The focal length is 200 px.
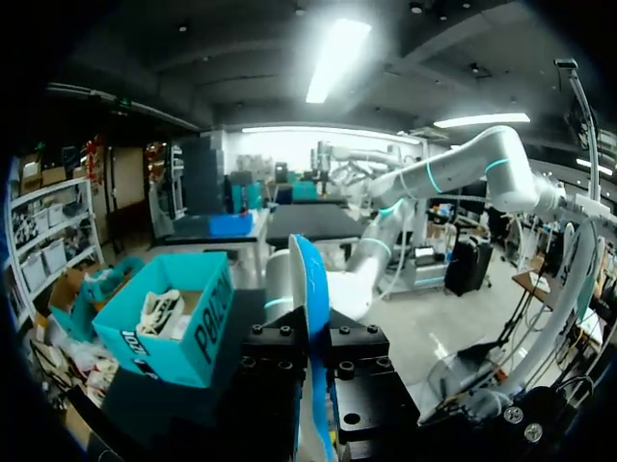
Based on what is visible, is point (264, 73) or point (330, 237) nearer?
point (330, 237)

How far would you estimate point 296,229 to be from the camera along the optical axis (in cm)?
146.7

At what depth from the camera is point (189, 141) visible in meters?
1.411

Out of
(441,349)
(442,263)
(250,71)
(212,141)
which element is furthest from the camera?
(250,71)

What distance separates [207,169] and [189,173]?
0.592 ft

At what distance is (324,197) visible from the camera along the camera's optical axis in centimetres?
307.1

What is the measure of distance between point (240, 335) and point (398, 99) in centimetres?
484.4

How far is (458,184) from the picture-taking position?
1.310 ft

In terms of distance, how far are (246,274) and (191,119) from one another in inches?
174.38

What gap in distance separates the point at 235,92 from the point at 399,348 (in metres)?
5.258

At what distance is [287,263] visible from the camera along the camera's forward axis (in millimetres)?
389

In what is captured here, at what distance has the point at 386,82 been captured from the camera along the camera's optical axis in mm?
2802

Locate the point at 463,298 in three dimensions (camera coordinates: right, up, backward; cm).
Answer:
(164.9, -69.2, -174.2)

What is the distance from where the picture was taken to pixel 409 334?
4.530 feet

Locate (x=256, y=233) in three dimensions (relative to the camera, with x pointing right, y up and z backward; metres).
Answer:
(-0.405, 0.022, -1.399)

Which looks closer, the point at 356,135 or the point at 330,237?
the point at 330,237

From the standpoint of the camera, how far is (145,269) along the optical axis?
0.499 m
